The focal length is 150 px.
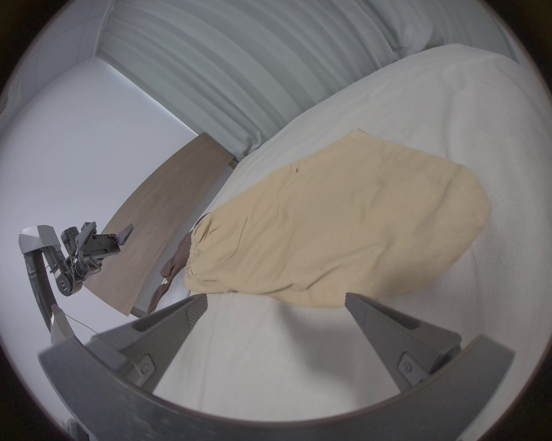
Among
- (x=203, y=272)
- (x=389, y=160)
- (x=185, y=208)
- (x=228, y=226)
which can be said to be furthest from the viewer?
(x=185, y=208)

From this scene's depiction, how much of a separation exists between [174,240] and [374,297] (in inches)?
42.20

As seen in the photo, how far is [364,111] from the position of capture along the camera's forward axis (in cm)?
27.7

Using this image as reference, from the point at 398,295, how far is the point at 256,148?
136.9cm

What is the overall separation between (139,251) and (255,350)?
0.97 m

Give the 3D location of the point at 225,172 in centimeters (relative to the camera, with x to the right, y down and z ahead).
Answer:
(-44.9, -43.6, 127.3)

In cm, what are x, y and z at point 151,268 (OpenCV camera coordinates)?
(-74.0, 28.0, 71.4)

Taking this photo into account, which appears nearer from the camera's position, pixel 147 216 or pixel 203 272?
pixel 203 272

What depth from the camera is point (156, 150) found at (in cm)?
92.2

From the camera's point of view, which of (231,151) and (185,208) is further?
(231,151)

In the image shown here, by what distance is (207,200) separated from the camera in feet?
3.61

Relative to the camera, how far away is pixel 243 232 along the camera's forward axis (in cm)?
26.3

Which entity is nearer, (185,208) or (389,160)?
(389,160)

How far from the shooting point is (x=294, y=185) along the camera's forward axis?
9.28 inches

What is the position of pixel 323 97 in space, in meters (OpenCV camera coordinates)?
(0.322, -0.814, 0.779)

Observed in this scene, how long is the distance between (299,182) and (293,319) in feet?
0.63

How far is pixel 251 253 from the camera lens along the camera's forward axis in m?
0.20

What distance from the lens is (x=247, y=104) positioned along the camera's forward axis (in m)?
0.95

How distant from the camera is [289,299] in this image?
134 millimetres

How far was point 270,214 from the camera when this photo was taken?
9.00 inches

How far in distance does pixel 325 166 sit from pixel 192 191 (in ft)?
3.53

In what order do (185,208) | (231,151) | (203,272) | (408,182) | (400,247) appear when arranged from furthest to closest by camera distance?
(231,151), (185,208), (203,272), (408,182), (400,247)

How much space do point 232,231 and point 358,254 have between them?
0.793 feet
